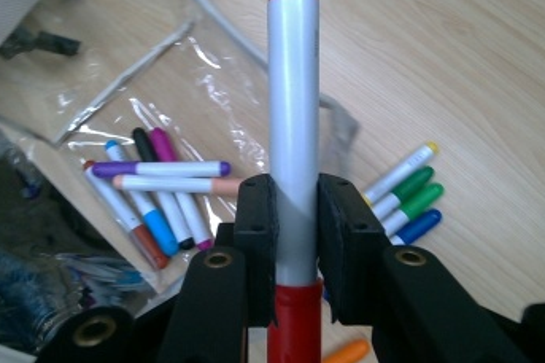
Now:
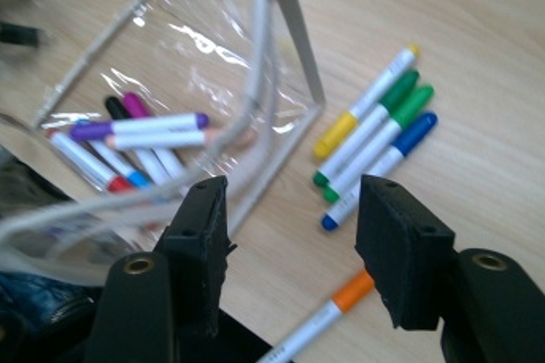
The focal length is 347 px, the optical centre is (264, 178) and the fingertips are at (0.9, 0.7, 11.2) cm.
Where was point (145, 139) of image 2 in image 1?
[167, 183]
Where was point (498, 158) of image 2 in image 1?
[486, 263]
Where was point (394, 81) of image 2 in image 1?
[410, 174]
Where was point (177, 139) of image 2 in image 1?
[198, 186]
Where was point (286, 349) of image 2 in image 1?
out of view
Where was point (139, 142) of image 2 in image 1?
[161, 185]
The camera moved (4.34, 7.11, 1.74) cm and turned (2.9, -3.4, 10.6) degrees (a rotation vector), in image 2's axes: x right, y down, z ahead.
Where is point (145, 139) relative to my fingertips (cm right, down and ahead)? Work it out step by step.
In image 1: (167, 183)
Lens distortion: small
Without the rotation = (167, 183) rotated by (-2.9, 3.4, -10.6) degrees = (193, 216)
Disparity in y = 216 − 139 = 77 px
Pixels from centre = 216 − 178 = 38 px
Depth = (focal length × move down − pixels from centre × move ahead) / disparity = (347 × 7.11 − 38 × 1.74) / 77 = (2467.17 − 66.12) / 77 = 2401.05 / 77 = 31.2 cm
Right of the camera = (x − centre x) × depth / focal length = (145 − 264) × 31.2 / 347 = -10.7 cm
Down from the camera = (y − centre y) × depth / focal length = (139 − 178) × 31.2 / 347 = -3.5 cm
From the fingertips = (right, down, depth) − fingertips = (-10.7, -3.5, 31.2) − (0.9, 0.7, 11.2) = (-11.6, -4.2, 20.0) cm
Between the fingers? no
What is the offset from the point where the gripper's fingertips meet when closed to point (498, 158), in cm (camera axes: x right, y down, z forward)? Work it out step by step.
In image 1: (486, 263)
Lens distortion: small
Without the rotation = (486, 263) rotated by (-2.9, 3.4, -10.6) degrees = (533, 239)
Disparity in y = 239 − 158 = 81 px
Pixels from centre = 239 − 178 = 61 px
Depth = (focal length × move down − pixels from centre × move ahead) / disparity = (347 × 7.11 − 61 × 1.74) / 81 = (2467.17 − 106.14) / 81 = 2361.03 / 81 = 29.1 cm
Right of the camera ≈ 19.8 cm
Down from the camera ≈ -1.7 cm
From the fingertips = (right, down, depth) − fingertips = (19.8, -1.7, 29.1) − (0.9, 0.7, 11.2) = (18.9, -2.4, 17.9) cm
Between the fingers? no
